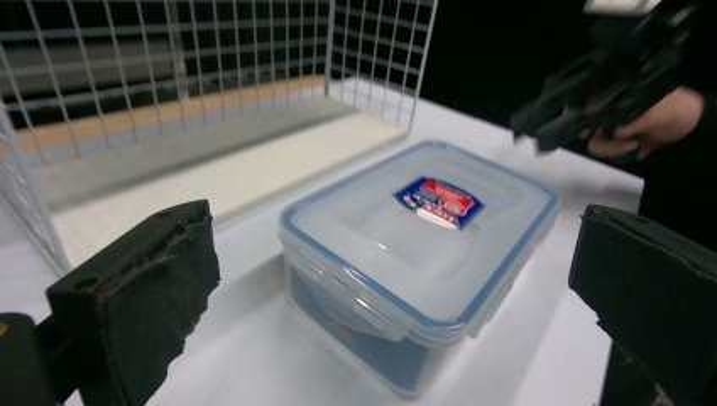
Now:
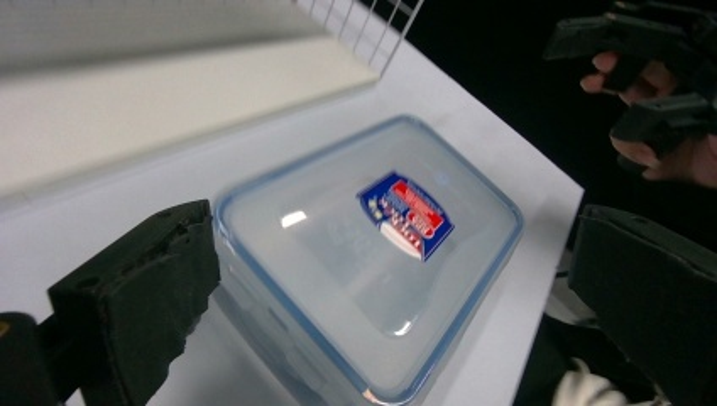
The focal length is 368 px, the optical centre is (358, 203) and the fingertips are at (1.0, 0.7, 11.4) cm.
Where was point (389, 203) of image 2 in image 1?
[421, 196]
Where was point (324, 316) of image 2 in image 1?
[377, 272]
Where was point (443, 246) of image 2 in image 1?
[477, 219]
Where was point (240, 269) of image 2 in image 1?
[310, 254]
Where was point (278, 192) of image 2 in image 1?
[330, 201]
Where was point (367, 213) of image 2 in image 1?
[403, 204]
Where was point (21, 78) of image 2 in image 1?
[147, 182]
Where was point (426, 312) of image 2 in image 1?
[470, 263]
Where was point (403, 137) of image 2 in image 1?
[428, 155]
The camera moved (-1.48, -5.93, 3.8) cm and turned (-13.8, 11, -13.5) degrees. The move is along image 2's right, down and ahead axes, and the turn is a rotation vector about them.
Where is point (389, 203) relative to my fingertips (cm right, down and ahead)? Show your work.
Same point in image 1: (421, 196)
Lens distortion: small
Corrected for the turn = (421, 196) rotated by (13.8, -11, 13.5) degrees = (361, 114)
Shift in y = 114 − 203 = -89 px
Pixels from centre = 114 − 203 = -89 px
Depth = (focal length × move down − pixels from centre × move ahead) ÷ shift = (368 × (-5.93) − (-89) × 3.8) ÷ (-89) = (-2182.24 − (-338.2)) ÷ (-89) = -1844.04 ÷ (-89) = 20.7 cm
Right of the camera = (x − centre x) × depth ÷ focal length = (389 − 358) × 20.7 ÷ 368 = 1.7 cm
Down from the camera = (y − centre y) × depth ÷ focal length = (203 − 203) × 20.7 ÷ 368 = 0.0 cm
From the fingertips = (right, down, depth) − fingertips = (1.7, 0.0, 20.7) − (1.0, 0.7, 11.4) = (0.7, -0.7, 9.3) cm
Would the fingertips close on that exact spot? no
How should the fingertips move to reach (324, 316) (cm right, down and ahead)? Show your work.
Same point in image 1: (377, 272)
Lens distortion: small
Corrected for the turn = (377, 272) rotated by (13.8, -11, 13.5) degrees = (300, 178)
Shift in y = 178 − 316 = -138 px
Pixels from centre = 178 − 203 = -25 px
Depth = (focal length × move down − pixels from centre × move ahead) ÷ shift = (368 × (-5.93) − (-25) × 3.8) ÷ (-138) = (-2182.24 − (-95)) ÷ (-138) = -2087.24 ÷ (-138) = 15.1 cm
Right of the camera = (x − centre x) × depth ÷ focal length = (324 − 358) × 15.1 ÷ 368 = -1.4 cm
Down from the camera = (y − centre y) × depth ÷ focal length = (316 − 203) × 15.1 ÷ 368 = 4.6 cm
From the fingertips = (right, down, depth) − fingertips = (-1.4, 4.6, 15.1) − (1.0, 0.7, 11.4) = (-2.4, 3.9, 3.7) cm
Would the fingertips close on that exact spot? no
